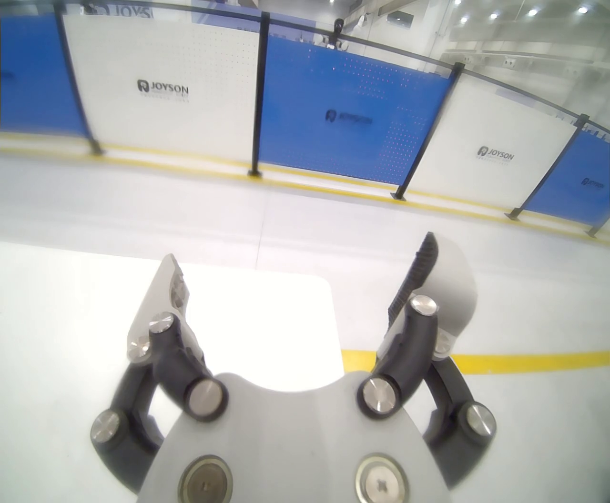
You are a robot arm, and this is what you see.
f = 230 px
Identify whichever of point (196,21) and point (224,361) lies farther from the camera.
[A] point (224,361)
[B] point (196,21)
=> [B]
In this image, which is closer: point (71,404) or point (266,187)?
[A] point (71,404)
[B] point (266,187)
=> [A]
Distance from point (71,404) to point (196,21)?
[A] 1.1 metres
[B] 0.6 metres
[C] 0.3 metres
[D] 2.1 metres
=> [D]
Taking depth into account, what's the distance between point (299,163) and point (185,57)?
[A] 0.6 metres
[B] 2.2 metres
[C] 4.2 metres
[D] 1.2 metres
=> [D]
Which of point (388,236) and point (299,163) is at the front, depth-wise?
[A] point (299,163)
[B] point (388,236)
=> [B]
how far away is point (185,57) from the camera in this shot
[A] 1.6 metres
[B] 5.6 metres
[C] 3.0 metres
=> [A]
